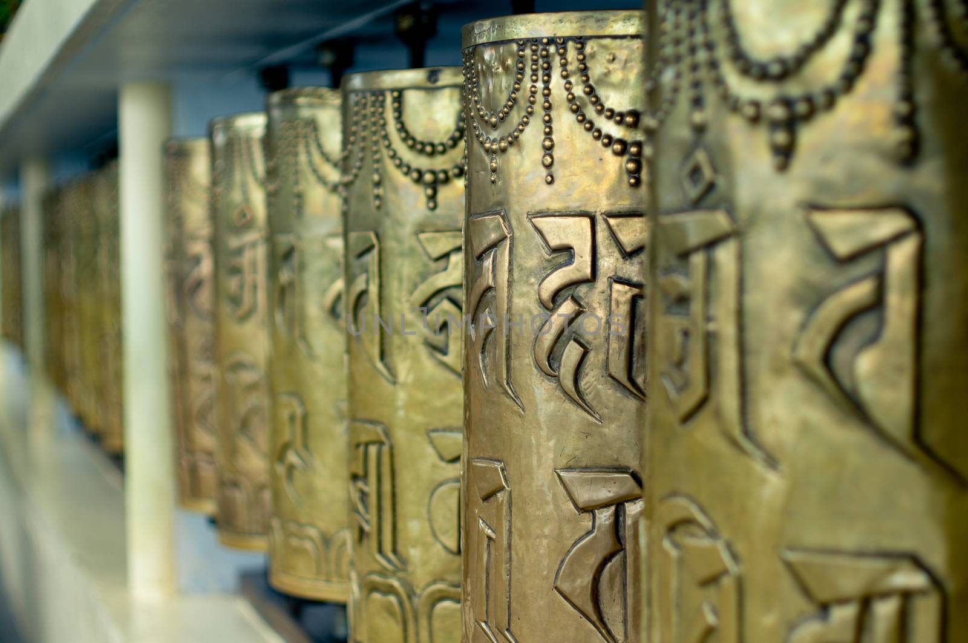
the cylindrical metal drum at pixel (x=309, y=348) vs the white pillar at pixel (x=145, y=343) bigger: The white pillar
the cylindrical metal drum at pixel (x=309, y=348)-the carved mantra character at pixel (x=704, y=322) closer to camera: The carved mantra character
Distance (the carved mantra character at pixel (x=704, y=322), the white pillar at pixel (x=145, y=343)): 6.0 ft
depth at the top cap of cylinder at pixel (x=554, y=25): 4.8 ft
